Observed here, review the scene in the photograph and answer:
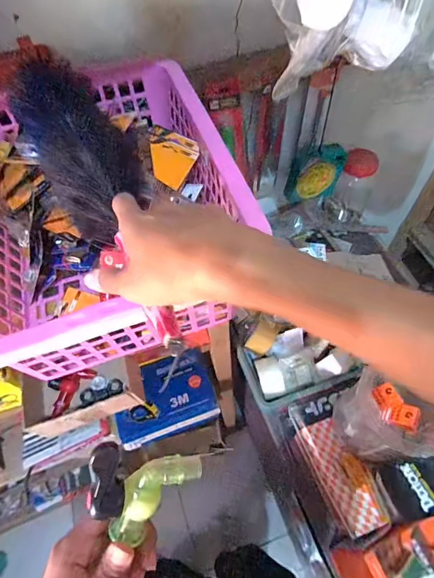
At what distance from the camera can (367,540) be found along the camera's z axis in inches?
22.77

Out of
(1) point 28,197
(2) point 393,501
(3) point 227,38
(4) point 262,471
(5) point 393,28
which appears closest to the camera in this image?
(5) point 393,28

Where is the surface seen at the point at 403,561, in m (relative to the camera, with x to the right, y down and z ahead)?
(0.282, 0.412, 0.537)

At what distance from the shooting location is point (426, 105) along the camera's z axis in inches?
36.31

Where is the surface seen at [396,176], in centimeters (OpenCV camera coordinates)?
(58.6, -36.9, 116.2)

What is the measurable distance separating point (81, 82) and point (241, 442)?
4.087 feet

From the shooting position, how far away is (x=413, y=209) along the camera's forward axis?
128.8cm

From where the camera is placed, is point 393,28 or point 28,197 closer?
point 393,28

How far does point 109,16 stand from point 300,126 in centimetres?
42.9

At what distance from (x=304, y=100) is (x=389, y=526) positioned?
81.6 centimetres

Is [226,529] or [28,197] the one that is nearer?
[28,197]

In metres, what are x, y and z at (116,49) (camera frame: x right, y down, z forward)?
(-0.165, -0.393, 0.582)

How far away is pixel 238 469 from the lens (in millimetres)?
1326

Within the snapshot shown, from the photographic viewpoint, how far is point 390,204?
125.2 cm

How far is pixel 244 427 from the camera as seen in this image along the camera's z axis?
135.3cm

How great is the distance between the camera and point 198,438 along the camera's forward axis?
4.275ft

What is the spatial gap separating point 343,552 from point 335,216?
81.3cm

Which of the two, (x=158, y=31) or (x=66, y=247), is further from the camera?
(x=158, y=31)

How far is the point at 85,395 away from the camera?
0.676 m

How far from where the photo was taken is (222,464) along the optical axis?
132.1cm

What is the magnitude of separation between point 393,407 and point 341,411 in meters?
0.092

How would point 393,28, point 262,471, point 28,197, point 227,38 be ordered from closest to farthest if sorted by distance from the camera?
point 393,28, point 28,197, point 227,38, point 262,471

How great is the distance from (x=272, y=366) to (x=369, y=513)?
0.973 ft
